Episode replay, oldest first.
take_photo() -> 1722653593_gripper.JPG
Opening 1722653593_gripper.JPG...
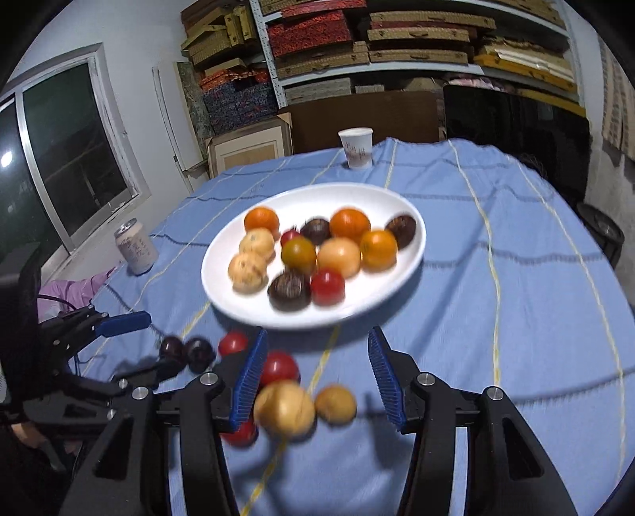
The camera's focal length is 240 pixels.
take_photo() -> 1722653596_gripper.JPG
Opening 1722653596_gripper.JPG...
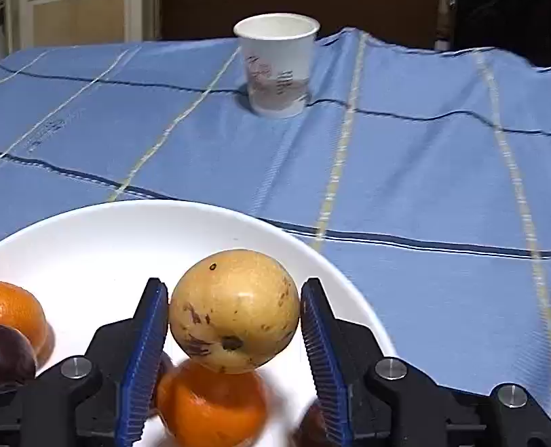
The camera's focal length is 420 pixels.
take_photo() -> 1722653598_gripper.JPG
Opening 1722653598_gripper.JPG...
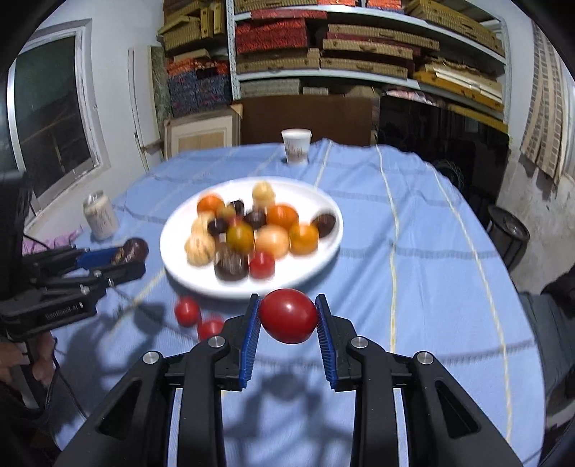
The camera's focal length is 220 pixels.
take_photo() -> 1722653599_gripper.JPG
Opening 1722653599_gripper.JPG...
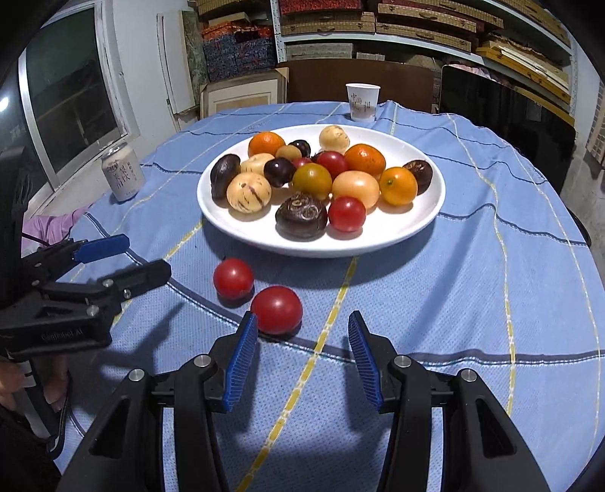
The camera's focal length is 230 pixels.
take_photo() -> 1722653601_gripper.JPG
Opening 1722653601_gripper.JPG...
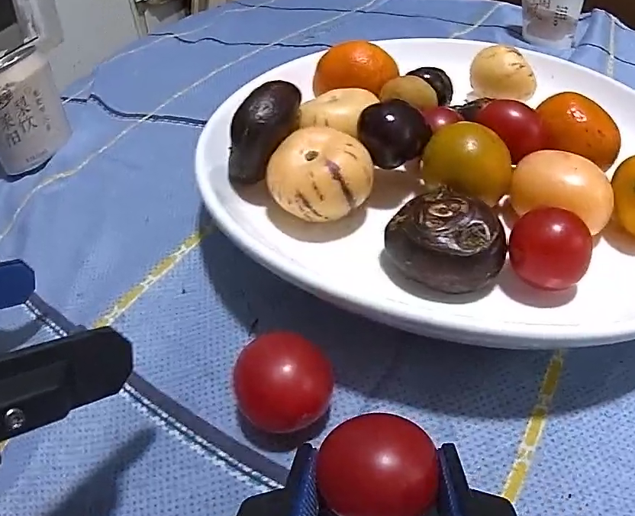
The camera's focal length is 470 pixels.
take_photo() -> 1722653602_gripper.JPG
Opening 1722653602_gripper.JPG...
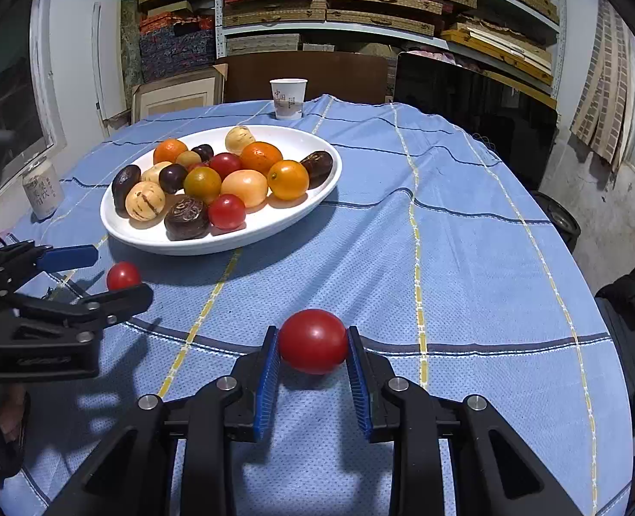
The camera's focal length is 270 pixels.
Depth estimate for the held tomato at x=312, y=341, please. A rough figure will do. 0.11 m
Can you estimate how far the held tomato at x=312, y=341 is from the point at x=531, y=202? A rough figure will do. 0.37 m
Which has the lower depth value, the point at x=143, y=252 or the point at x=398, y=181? the point at x=143, y=252
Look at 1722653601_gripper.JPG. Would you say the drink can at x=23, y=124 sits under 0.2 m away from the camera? no
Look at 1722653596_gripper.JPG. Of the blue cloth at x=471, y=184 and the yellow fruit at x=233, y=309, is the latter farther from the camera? no
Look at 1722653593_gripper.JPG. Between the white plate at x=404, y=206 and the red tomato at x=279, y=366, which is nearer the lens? the red tomato
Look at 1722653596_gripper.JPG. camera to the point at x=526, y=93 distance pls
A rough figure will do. 0.40 m
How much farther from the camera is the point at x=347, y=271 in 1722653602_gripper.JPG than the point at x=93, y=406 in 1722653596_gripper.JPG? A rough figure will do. 0.12 m
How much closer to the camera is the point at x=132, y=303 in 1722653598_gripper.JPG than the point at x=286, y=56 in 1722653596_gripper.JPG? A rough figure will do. 0.10 m
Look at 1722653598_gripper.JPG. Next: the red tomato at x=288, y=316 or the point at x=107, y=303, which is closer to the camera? the red tomato at x=288, y=316
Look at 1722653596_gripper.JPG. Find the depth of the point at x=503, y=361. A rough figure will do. 0.20 m
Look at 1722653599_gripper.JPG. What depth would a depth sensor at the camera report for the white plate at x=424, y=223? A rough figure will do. 0.15 m
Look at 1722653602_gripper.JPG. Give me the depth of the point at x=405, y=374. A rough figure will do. 0.14 m
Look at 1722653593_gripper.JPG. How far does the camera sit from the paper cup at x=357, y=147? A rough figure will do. 0.45 m
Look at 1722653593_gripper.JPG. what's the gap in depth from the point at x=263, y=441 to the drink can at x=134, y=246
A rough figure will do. 0.19 m
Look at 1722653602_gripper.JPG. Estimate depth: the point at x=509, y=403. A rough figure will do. 0.12 m
